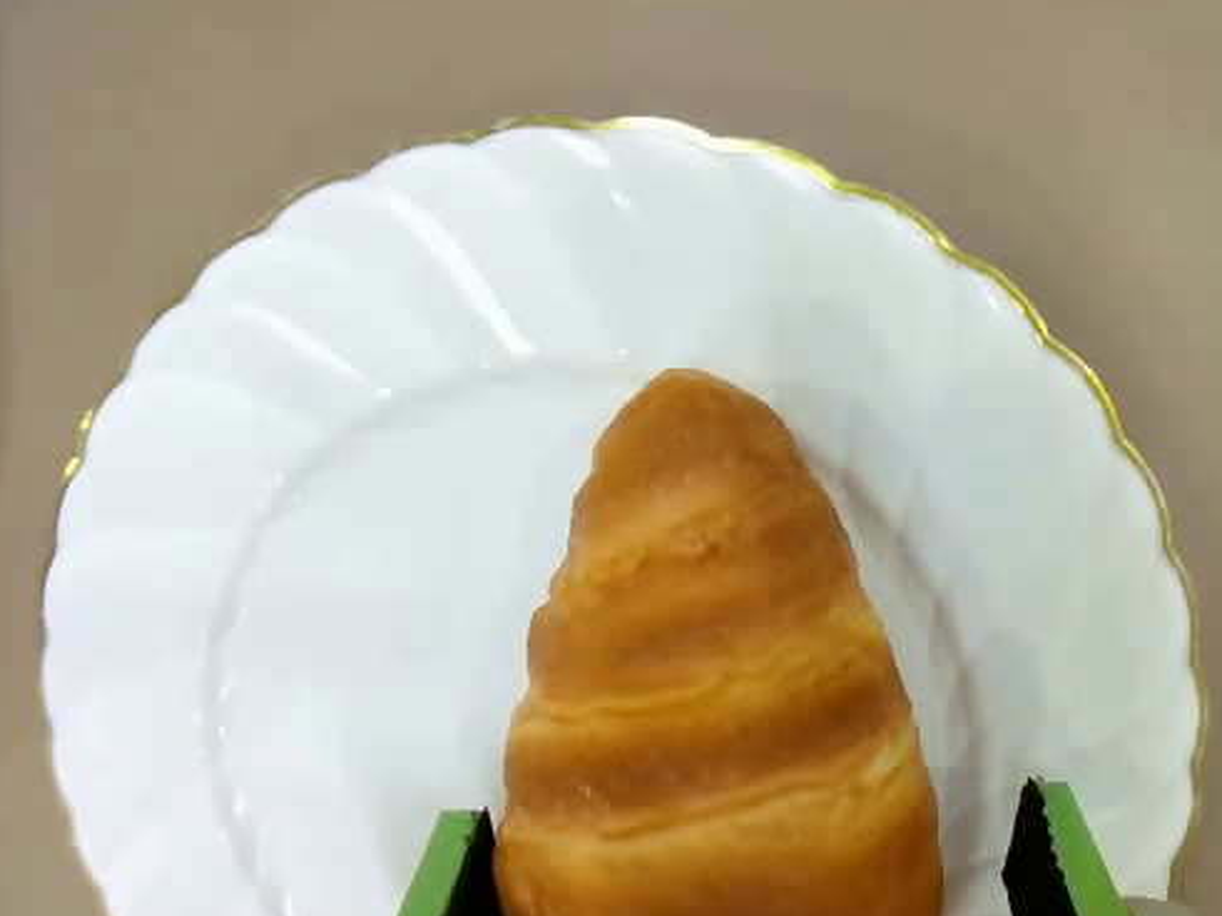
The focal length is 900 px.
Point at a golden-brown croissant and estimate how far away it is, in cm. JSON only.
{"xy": [722, 780], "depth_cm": 11.5}
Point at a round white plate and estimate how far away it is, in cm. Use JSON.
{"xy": [339, 469], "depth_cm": 14.8}
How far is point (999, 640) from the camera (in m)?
0.142
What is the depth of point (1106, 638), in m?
0.138
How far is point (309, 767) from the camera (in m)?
0.161
